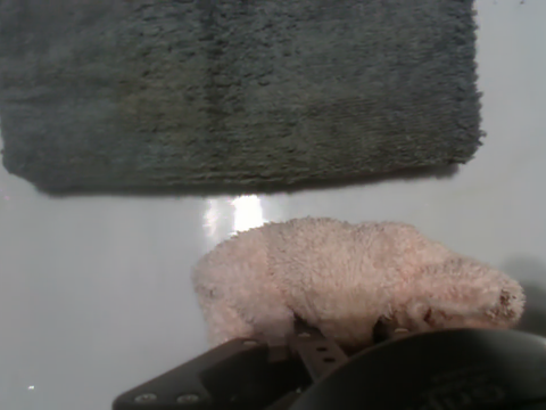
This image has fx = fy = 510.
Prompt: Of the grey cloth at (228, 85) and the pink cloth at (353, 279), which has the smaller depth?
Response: The pink cloth.

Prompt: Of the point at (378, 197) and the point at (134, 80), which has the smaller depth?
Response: The point at (134, 80).

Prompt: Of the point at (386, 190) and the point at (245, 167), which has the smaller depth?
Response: The point at (245, 167).

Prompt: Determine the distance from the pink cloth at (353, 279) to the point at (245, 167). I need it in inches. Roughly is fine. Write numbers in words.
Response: Three inches.

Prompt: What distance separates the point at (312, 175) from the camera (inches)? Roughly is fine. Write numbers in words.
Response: Eight inches.

